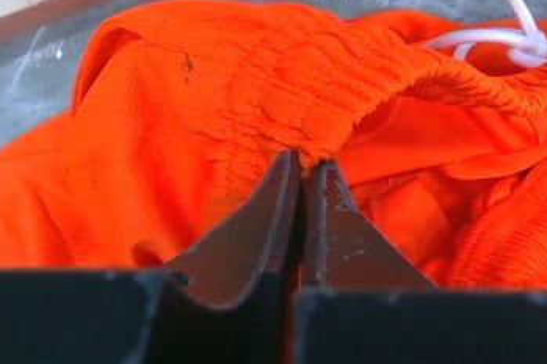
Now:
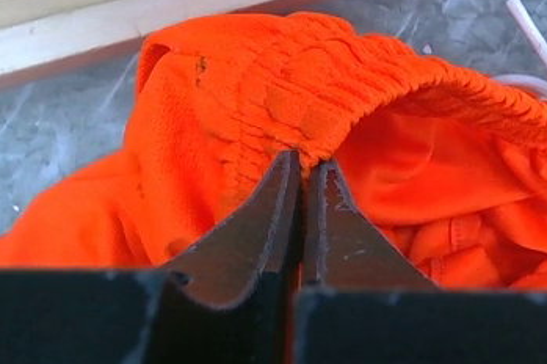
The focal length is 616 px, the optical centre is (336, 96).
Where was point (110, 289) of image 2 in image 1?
on the gripper
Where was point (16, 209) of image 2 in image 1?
out of view
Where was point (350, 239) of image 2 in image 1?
on the gripper
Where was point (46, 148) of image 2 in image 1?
out of view
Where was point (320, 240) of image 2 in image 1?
on the gripper
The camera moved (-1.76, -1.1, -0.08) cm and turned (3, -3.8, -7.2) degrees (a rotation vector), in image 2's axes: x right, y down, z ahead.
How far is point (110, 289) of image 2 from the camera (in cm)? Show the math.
In image 1: it moves with the camera, so can't triangulate
Estimated depth ≈ 3.4 cm
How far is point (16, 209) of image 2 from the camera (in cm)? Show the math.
In image 1: out of view, so can't triangulate
Estimated depth ≈ 25.3 cm
